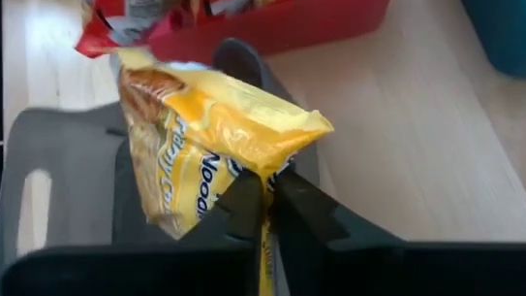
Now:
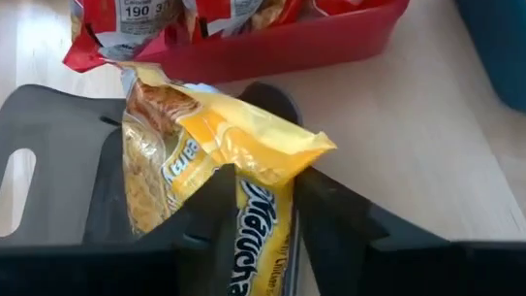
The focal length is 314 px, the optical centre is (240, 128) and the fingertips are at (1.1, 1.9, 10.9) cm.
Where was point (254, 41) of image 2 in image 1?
[255, 19]
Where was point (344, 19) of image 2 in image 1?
out of view
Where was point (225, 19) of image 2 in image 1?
out of view
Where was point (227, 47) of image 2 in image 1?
[230, 26]
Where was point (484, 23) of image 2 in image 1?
out of view
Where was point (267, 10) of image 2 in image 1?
out of view
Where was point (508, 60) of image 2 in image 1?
[498, 26]
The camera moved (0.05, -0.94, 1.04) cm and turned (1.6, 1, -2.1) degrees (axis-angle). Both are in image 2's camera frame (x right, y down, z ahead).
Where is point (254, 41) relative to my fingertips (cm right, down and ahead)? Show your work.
In image 1: (255, 19)
Lens distortion: small
Without the rotation = (255, 19) rotated by (-1.6, -1, 2.1) degrees = (253, 29)
Disparity in y = 29 - 41 = -12 px
Pixels from centre = 29 - 128 = -99 px
Depth = (focal length * move down - pixels from centre * move ahead) / disparity = (314 * (-0.94) - (-99) * 1.04) / (-12) = (-295.16 - (-102.96)) / (-12) = -192.2 / (-12) = 16.0 cm
Right of the camera = (x - centre x) * depth / focal length = (254 - 240) * 16.0 / 314 = 0.7 cm
Down from the camera = (y - centre y) * depth / focal length = (41 - 128) * 16.0 / 314 = -4.4 cm
Offset = (right, down, depth) - fingertips = (0.7, -4.4, 16.0) - (1.1, 1.9, 10.9) = (-0.4, -6.3, 5.1) cm
Between the fingers? no
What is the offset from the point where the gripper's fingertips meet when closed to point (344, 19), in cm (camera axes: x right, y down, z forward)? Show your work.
In image 1: out of view, so can't triangulate
Depth ~ 15.0 cm
Right of the camera = (x - centre x) * depth / focal length = (344 - 240) * 15.0 / 314 = 5.0 cm
Down from the camera = (y - centre y) * depth / focal length = (19 - 128) * 15.0 / 314 = -5.2 cm
Offset = (right, down, depth) - fingertips = (5.0, -5.2, 15.0) - (1.1, 1.9, 10.9) = (3.9, -7.1, 4.1) cm
Between the fingers? no
